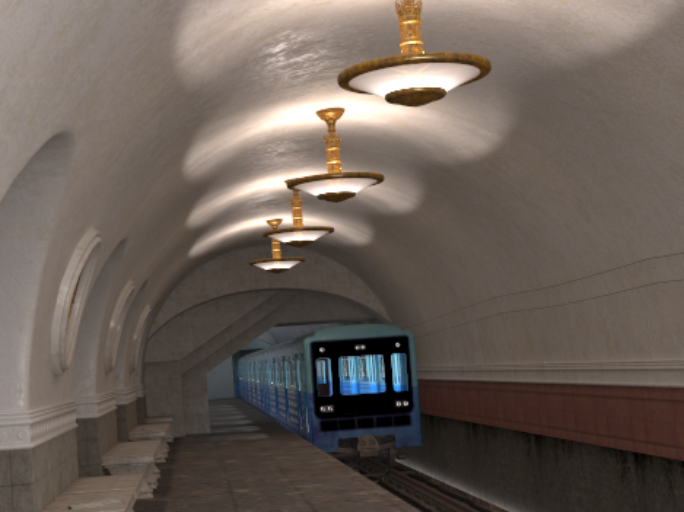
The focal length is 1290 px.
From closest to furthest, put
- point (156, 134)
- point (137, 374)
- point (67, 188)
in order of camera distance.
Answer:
point (67, 188) < point (156, 134) < point (137, 374)

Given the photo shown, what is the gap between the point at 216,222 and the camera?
2050 centimetres

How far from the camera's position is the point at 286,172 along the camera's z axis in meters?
17.4

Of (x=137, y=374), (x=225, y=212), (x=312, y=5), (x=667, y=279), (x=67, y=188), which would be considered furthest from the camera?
(x=137, y=374)

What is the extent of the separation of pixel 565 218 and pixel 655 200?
2.42 metres

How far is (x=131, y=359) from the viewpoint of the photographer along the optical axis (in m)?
21.8

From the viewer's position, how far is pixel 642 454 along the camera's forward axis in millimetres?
13494

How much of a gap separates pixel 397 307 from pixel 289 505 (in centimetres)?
1332

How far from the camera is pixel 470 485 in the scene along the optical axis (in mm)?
22116

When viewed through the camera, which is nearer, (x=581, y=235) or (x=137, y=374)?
(x=581, y=235)

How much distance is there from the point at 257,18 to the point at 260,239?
17.5m

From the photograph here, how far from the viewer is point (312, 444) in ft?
81.1

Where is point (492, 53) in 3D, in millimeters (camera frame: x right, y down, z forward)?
(1222, -1656, 10702)

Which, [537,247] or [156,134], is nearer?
[156,134]

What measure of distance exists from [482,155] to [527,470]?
235 inches

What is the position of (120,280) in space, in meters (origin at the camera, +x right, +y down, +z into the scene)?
(-2.61, 0.29, 15.11)

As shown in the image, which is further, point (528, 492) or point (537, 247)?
point (528, 492)

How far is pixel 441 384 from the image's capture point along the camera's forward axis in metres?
23.6

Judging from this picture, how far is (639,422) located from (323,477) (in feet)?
14.5

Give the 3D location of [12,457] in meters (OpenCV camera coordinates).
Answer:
(-2.25, 1.37, 8.69)

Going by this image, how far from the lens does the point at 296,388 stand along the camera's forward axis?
1079 inches

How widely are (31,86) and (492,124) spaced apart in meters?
7.43

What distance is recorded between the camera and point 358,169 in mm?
17164
